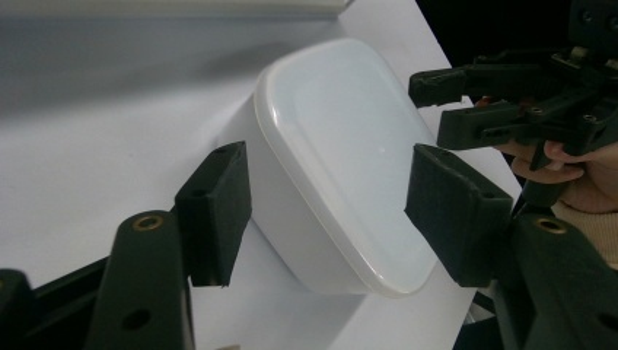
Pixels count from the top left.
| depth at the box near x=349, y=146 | 14.5 centimetres |
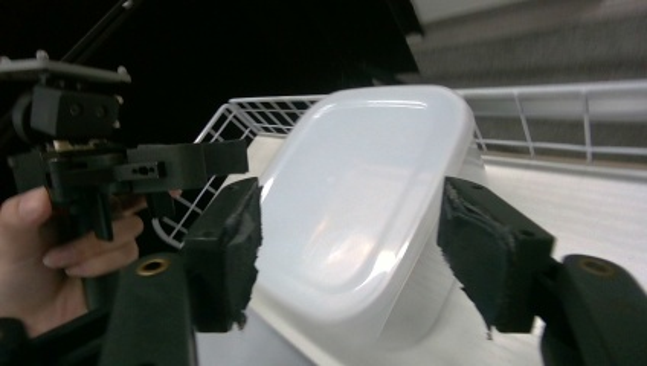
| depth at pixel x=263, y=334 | 46.7 centimetres |
